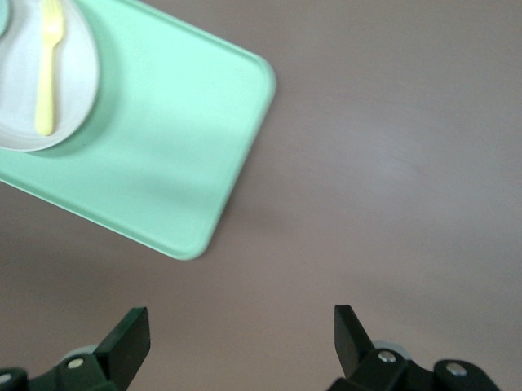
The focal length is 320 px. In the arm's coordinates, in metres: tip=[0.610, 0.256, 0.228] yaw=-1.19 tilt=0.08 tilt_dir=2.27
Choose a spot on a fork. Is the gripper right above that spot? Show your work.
Fork: at (53, 20)
Spot straight below the gripper: (266, 218)
Error right in the picture ≈ -0.237 m
Error up in the picture ≈ 0.234 m
Picture right, in the arm's axes = (cos(yaw), sin(yaw)) = (cos(-1.19), sin(-1.19)) = (0.372, -0.928)
Picture up, in the arm's axes = (-sin(yaw), cos(yaw)) = (0.928, 0.372)
Move = error right × picture right + error up × picture up = -0.237 × (0.372, -0.928) + 0.234 × (0.928, 0.372) = (0.129, 0.307) m
Target = tip + move = (0.610, 0.256) + (0.129, 0.307) = (0.739, 0.563) m
Length of the move = √(0.129² + 0.307²) = 0.333 m
Lined up (within 0.02 m)? 0.333 ≥ 0.02, so no
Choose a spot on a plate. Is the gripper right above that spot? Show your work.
Plate: at (77, 64)
Spot straight below the gripper: (266, 218)
Error right in the picture ≈ -0.218 m
Error up in the picture ≈ 0.187 m
Picture right, in the arm's axes = (cos(yaw), sin(yaw)) = (cos(-1.19), sin(-1.19)) = (0.372, -0.928)
Picture up, in the arm's axes = (-sin(yaw), cos(yaw)) = (0.928, 0.372)
Move = error right × picture right + error up × picture up = -0.218 × (0.372, -0.928) + 0.187 × (0.928, 0.372) = (0.092, 0.272) m
Target = tip + move = (0.610, 0.256) + (0.092, 0.272) = (0.702, 0.528) m
Length of the move = √(0.092² + 0.272²) = 0.287 m
Lined up (within 0.02 m)? 0.287 ≥ 0.02, so no
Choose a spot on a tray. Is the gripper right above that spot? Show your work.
Tray: at (149, 169)
Spot straight below the gripper: (266, 218)
Error right in the picture ≈ -0.143 m
Error up in the picture ≈ 0.064 m
Picture right, in the arm's axes = (cos(yaw), sin(yaw)) = (cos(-1.19), sin(-1.19)) = (0.372, -0.928)
Picture up, in the arm's axes = (-sin(yaw), cos(yaw)) = (0.928, 0.372)
Move = error right × picture right + error up × picture up = -0.143 × (0.372, -0.928) + 0.064 × (0.928, 0.372) = (0.006, 0.157) m
Target = tip + move = (0.610, 0.256) + (0.006, 0.157) = (0.616, 0.413) m
Length of the move = √(0.006² + 0.157²) = 0.157 m
Lined up (within 0.02 m)? 0.157 ≥ 0.02, so no
